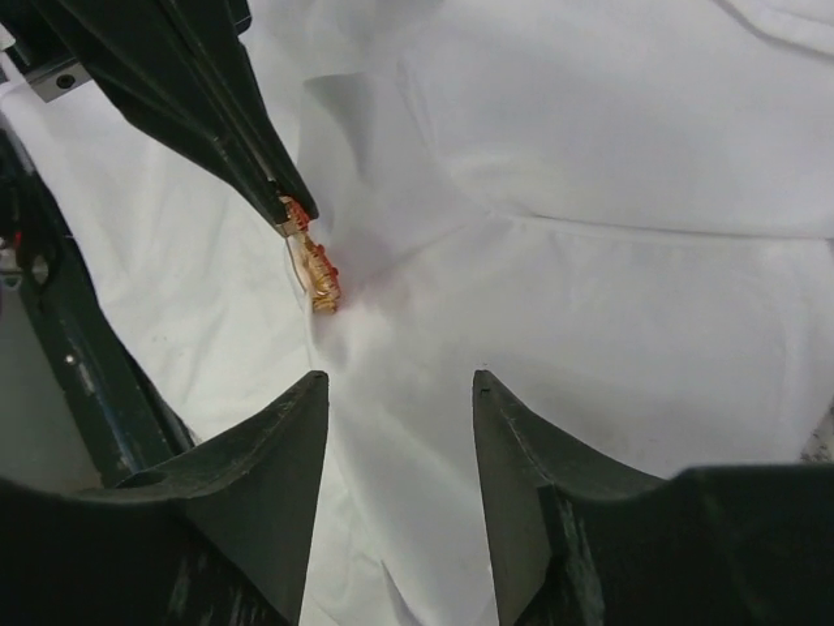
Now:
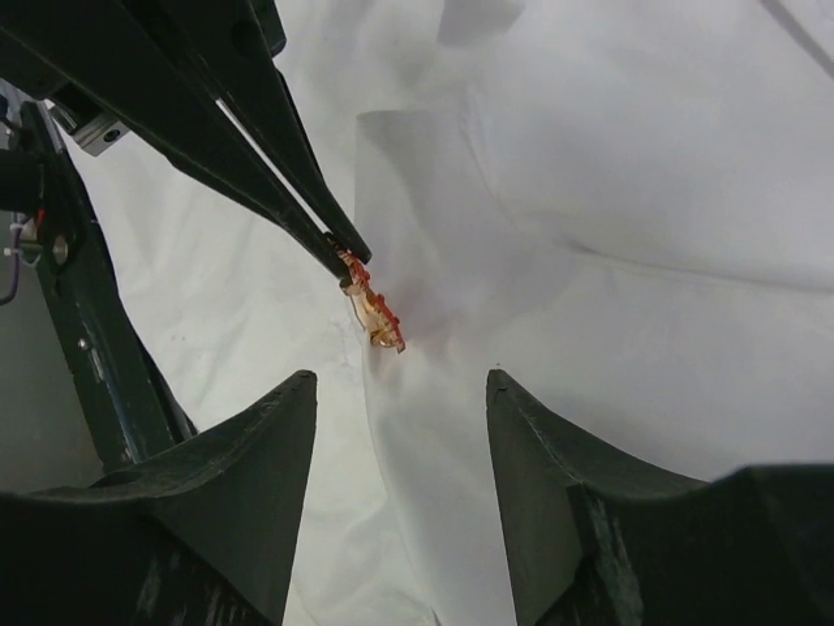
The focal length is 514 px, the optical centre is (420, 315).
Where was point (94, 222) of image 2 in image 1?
[69, 237]
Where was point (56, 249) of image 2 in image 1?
[36, 270]
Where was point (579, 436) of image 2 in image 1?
on the gripper
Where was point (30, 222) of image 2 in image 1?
[9, 246]
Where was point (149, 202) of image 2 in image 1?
[120, 211]
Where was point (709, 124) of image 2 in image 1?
[630, 73]
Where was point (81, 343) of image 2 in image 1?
[68, 359]
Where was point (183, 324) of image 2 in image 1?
[162, 324]
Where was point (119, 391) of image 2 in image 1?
[110, 402]
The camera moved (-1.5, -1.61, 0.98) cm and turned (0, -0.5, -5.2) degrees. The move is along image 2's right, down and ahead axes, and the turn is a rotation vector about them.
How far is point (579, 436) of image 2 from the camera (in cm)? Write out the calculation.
Match in image 1: it moves with the camera, so can't triangulate
Depth by eye: about 9.4 cm
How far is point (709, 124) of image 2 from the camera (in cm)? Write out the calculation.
Match in image 1: (630, 73)
Lens distortion: small
Corrected for the turn = (630, 73) rotated by (0, 0.5, 5.2) degrees = (656, 92)
Shift in x = 656 - 709 = -53 px
Pixels from centre = 656 - 420 = 236 px
Depth = (focal length * move right - pixels from centre * move ahead) / shift = (514 * (-1.5) - 236 * 0.98) / (-53) = (-771 - 231.28) / (-53) = -1002.28 / (-53) = 18.9 cm
